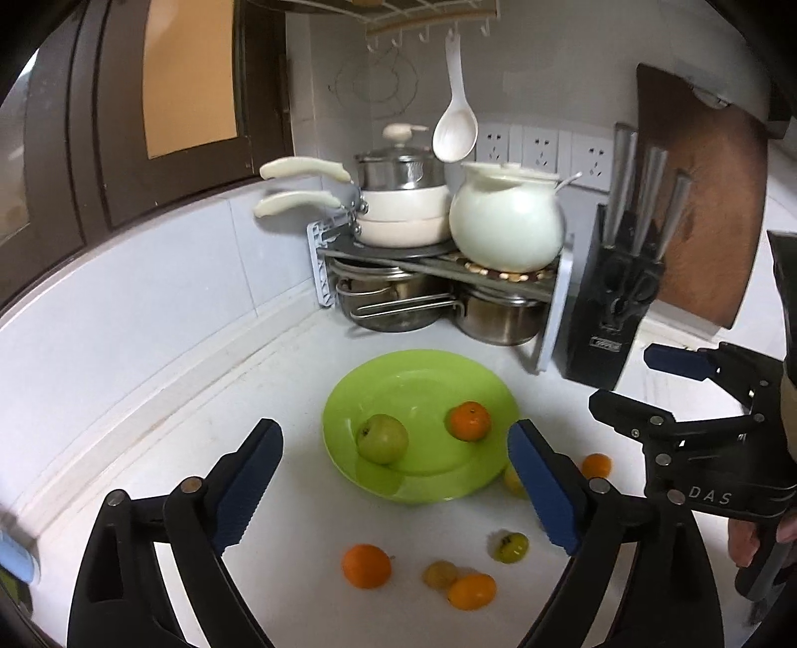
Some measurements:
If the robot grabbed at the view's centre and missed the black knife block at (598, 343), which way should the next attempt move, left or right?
Right
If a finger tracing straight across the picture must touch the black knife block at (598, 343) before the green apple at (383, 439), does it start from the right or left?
Right
